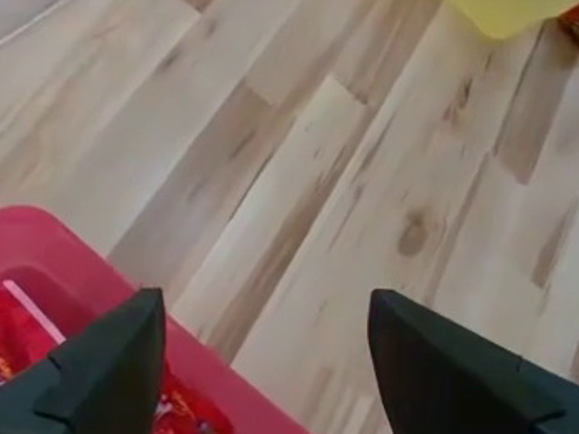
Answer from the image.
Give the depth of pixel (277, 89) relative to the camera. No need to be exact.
Around 0.35 metres
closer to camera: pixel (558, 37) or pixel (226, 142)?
Pixel (226, 142)
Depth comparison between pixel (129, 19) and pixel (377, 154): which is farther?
Pixel (377, 154)
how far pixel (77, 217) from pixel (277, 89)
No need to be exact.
Around 0.15 metres
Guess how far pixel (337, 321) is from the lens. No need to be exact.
Around 0.33 metres
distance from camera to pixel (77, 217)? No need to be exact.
Around 0.27 metres
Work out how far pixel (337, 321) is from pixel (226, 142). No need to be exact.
Around 0.13 metres
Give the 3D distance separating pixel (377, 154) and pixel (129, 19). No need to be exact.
Around 0.18 metres
